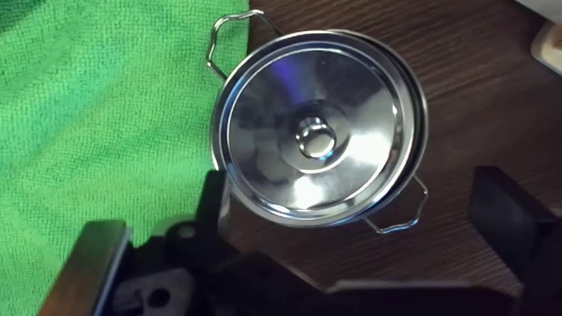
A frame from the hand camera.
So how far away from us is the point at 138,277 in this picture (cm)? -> 10.4
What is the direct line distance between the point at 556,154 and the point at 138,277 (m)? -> 0.250
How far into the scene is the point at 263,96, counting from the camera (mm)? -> 191
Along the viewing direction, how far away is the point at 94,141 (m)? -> 0.237
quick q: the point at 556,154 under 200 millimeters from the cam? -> no
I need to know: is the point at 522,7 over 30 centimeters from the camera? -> no
